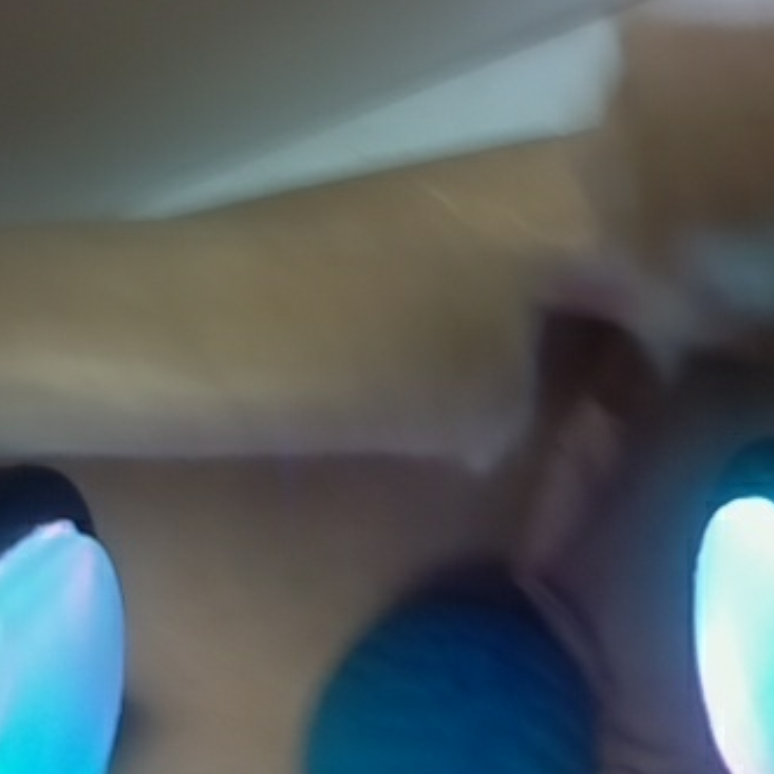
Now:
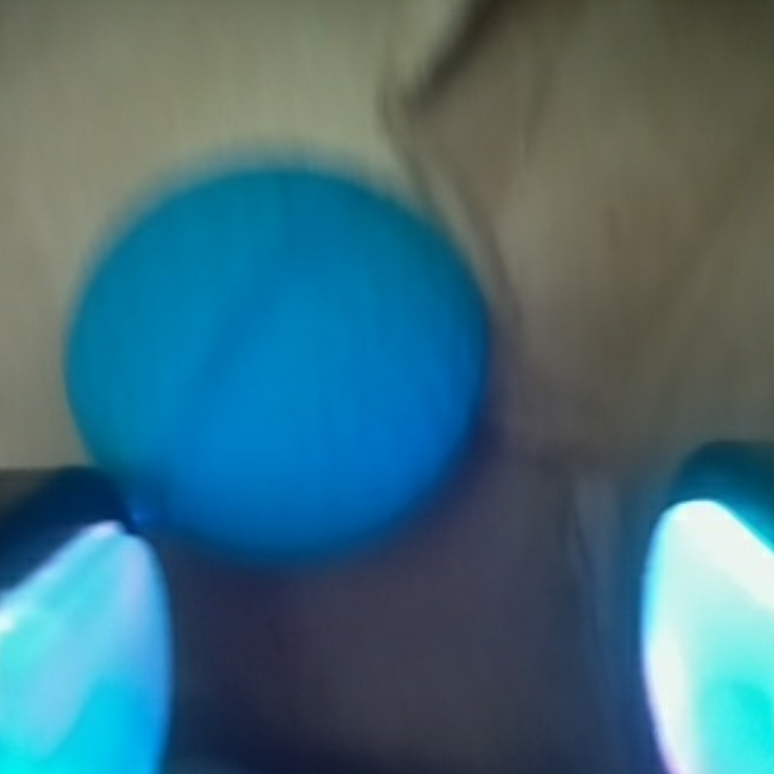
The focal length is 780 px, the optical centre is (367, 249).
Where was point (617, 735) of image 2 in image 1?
out of view
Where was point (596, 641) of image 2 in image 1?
out of view
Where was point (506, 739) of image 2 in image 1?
out of view
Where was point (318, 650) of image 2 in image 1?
out of view
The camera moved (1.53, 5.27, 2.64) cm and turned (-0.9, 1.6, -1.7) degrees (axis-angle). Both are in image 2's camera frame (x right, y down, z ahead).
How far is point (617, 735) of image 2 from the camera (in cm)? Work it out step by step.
Match in image 1: out of view, so can't triangulate
Depth by eye ≈ 8.7 cm
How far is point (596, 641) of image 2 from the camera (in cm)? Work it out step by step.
Match in image 1: out of view, so can't triangulate
Depth by eye ≈ 8.8 cm
